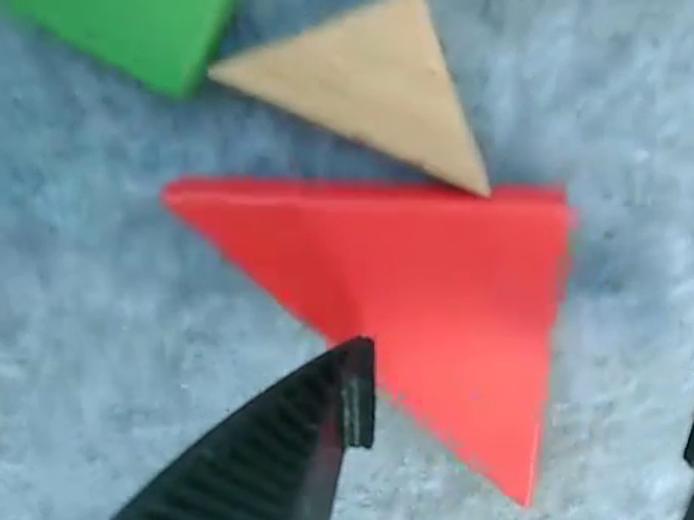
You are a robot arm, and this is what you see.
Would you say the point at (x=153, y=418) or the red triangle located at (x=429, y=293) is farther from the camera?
The point at (x=153, y=418).
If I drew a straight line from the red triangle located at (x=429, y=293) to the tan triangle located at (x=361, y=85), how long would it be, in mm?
39mm.
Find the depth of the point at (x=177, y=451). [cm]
15.4cm.
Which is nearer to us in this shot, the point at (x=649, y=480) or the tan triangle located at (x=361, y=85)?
The tan triangle located at (x=361, y=85).
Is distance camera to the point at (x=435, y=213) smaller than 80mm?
No.
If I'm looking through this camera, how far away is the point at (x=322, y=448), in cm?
10.0cm.
